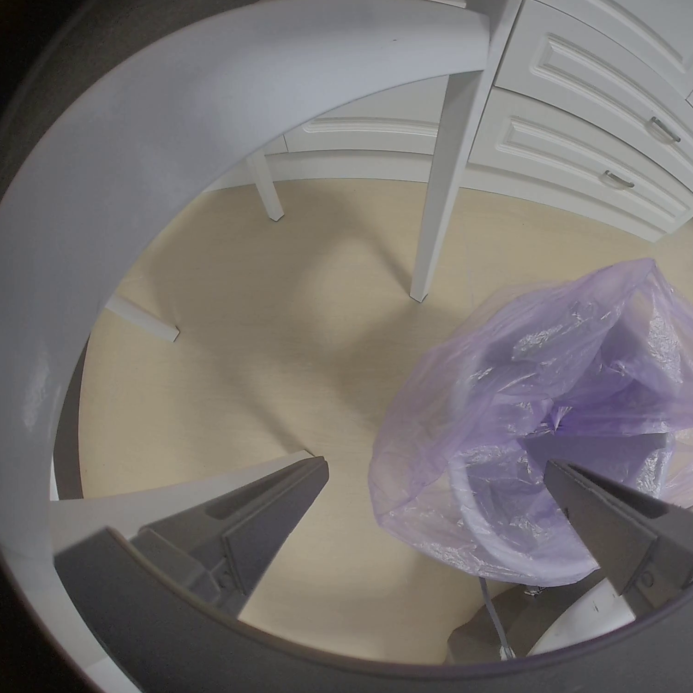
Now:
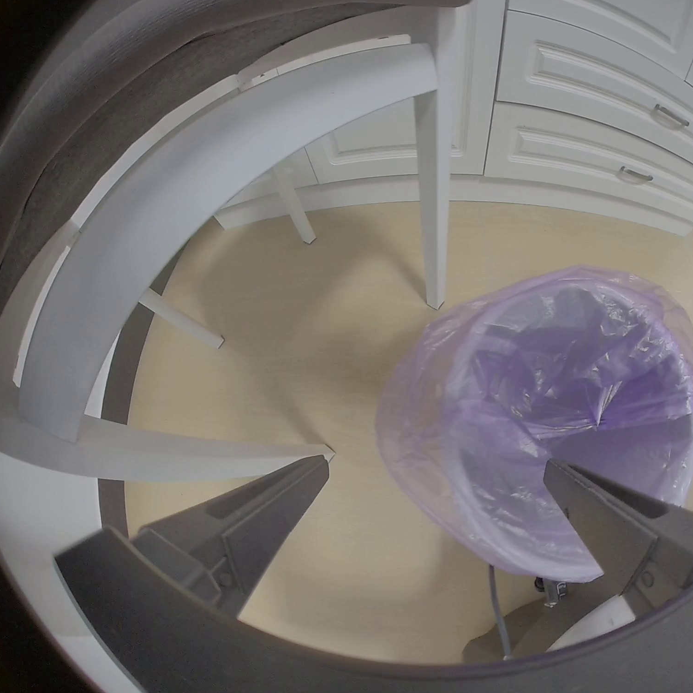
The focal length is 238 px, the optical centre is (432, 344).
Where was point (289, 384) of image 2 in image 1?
[253, 378]
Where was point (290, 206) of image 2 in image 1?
[257, 174]
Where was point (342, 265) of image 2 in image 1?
[310, 246]
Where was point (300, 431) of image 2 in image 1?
[269, 429]
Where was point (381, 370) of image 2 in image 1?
[354, 363]
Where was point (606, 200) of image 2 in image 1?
[586, 200]
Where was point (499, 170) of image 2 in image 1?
[484, 158]
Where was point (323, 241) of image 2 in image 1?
[294, 219]
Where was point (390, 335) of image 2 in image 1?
[363, 325]
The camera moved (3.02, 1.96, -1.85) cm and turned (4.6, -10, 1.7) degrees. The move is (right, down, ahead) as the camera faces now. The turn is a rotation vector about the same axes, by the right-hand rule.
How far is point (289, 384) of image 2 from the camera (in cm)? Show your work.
In image 1: (253, 378)
Lens distortion: too large to triangulate
Depth by eye ≈ 39.6 cm
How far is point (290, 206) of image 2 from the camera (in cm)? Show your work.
In image 1: (257, 174)
Lens distortion: too large to triangulate
Depth by eye ≈ 40.9 cm
